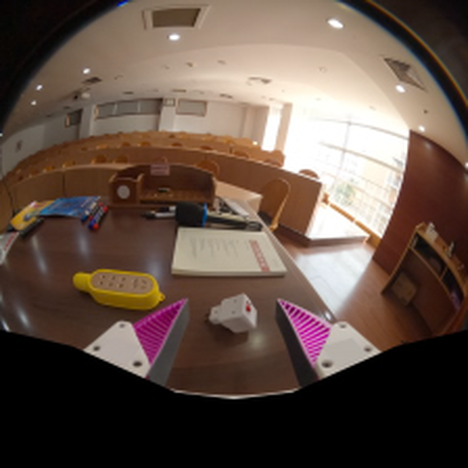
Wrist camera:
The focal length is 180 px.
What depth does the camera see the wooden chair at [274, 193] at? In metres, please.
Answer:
2.08
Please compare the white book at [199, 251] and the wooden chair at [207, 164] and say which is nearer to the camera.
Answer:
white book
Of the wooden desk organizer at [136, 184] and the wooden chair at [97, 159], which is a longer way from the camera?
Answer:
wooden chair
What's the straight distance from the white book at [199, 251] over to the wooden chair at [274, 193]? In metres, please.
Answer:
1.82
